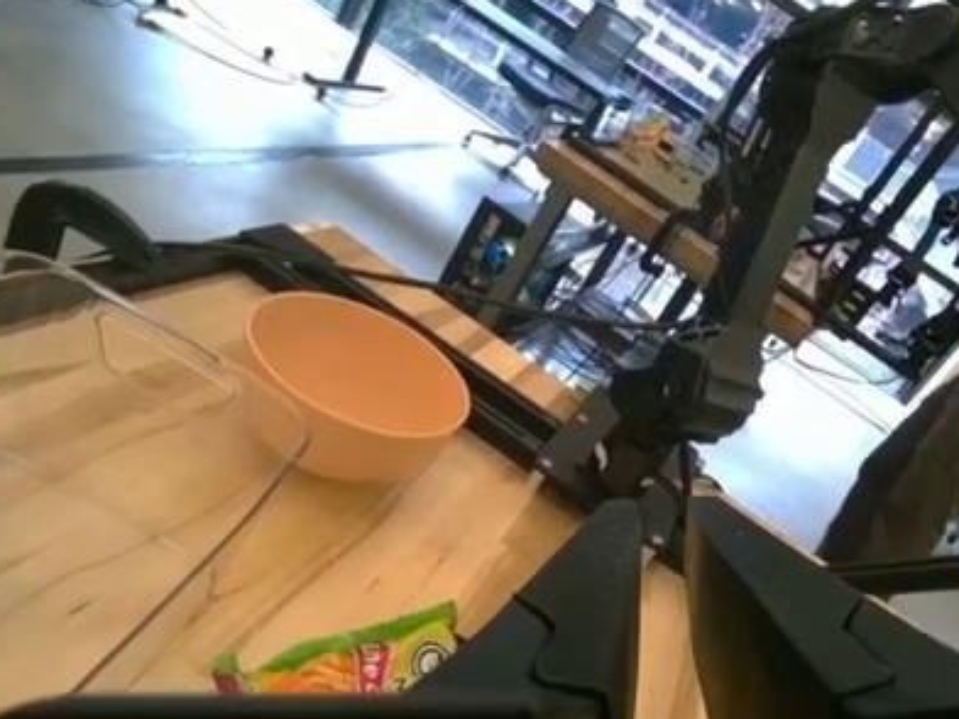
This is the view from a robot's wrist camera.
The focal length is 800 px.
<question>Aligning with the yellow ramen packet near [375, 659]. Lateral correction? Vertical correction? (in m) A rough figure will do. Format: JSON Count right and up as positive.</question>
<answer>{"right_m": -0.11, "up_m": -0.18}</answer>
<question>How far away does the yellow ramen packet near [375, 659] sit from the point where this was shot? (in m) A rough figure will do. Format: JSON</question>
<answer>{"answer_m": 0.37}</answer>
